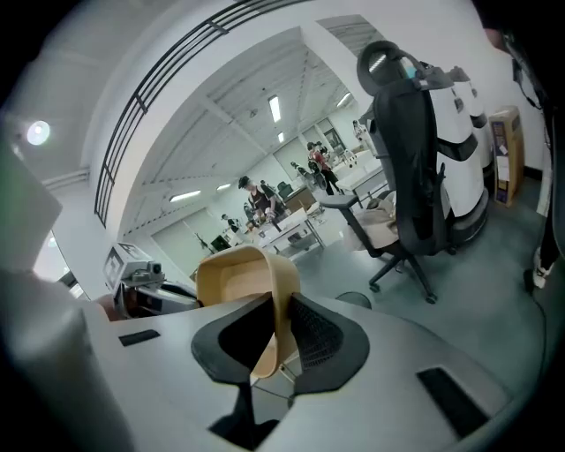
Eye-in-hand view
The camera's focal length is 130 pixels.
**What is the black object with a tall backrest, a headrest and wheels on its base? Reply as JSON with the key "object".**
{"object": "office chair"}

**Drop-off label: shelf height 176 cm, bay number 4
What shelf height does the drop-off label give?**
176 cm

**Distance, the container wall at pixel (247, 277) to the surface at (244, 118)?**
3.49 m

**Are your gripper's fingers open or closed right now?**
Partly open, around a container's wall

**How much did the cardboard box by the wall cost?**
Can't tell from the photo

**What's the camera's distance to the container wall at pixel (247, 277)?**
0.17 m

